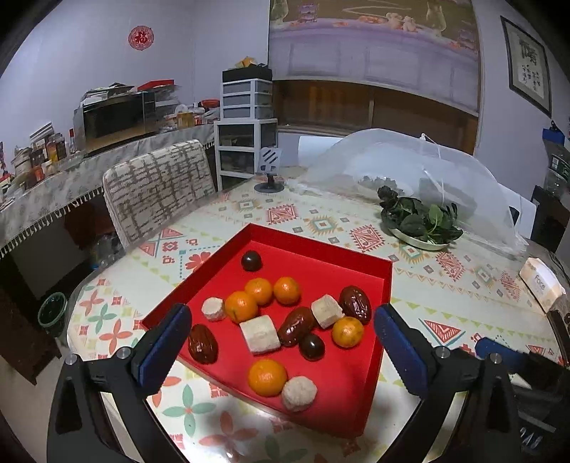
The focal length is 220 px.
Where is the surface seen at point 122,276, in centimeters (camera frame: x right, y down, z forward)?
(-26.0, 5.6, 28.2)

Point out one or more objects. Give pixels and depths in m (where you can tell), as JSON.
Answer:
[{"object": "red tray", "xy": [387, 281]}, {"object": "mesh food cover", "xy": [410, 160]}, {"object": "bench", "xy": [445, 285], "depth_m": 0.285}, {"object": "patterned table", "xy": [321, 221], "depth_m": 0.441}]

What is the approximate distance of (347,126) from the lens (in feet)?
4.65

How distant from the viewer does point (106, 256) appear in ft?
3.37

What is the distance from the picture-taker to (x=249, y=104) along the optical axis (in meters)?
1.27

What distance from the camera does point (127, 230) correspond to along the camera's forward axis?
48.8cm

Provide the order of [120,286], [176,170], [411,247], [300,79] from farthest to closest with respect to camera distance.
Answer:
1. [300,79]
2. [176,170]
3. [411,247]
4. [120,286]

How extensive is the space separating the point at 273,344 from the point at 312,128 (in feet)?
5.35

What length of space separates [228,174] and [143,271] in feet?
4.68

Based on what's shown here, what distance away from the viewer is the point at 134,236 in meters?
0.51

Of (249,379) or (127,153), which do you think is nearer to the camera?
(249,379)

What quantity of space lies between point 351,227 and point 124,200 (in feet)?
1.88

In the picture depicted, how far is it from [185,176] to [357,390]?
2.359 ft

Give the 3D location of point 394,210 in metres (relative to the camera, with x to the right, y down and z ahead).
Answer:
(0.234, -0.066, 0.418)

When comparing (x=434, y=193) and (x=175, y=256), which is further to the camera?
(x=434, y=193)

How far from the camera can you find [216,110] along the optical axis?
4.628 feet

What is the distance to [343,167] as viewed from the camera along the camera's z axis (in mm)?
547

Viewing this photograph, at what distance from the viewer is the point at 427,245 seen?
0.35 meters
